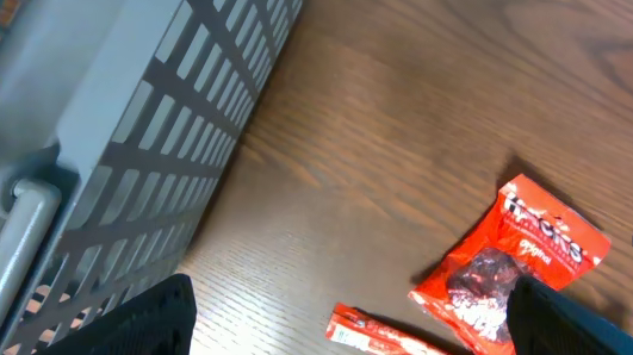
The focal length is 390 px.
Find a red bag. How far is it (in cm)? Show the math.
Position in the image: (532, 238)
Opposite edges: (456, 334), (567, 207)
Span in the image = sqrt((567 - 456)**2 + (334 - 207)**2) = 169 px
Real span ~ 15.4 cm
Distance from the camera = focal length * real span / span in the image = 390 * 15.4 / 169 = 35.5 cm
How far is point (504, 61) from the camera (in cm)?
40.0
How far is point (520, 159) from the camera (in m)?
0.388
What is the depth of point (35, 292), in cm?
13.1
